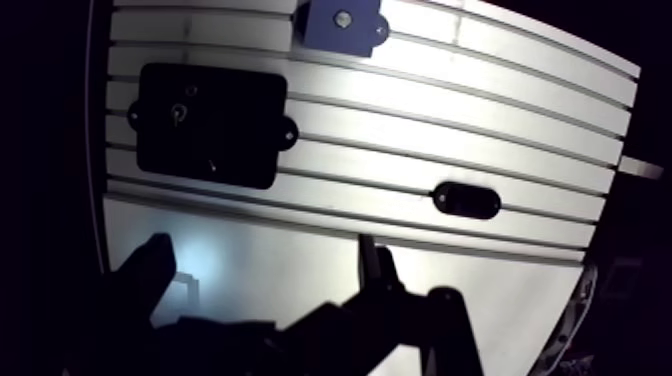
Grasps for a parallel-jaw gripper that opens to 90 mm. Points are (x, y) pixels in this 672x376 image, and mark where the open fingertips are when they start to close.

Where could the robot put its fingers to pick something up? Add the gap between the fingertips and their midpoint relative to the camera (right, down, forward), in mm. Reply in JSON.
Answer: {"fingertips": [[463, 221], [477, 180]], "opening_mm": 63, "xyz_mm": [195, 5, 518]}

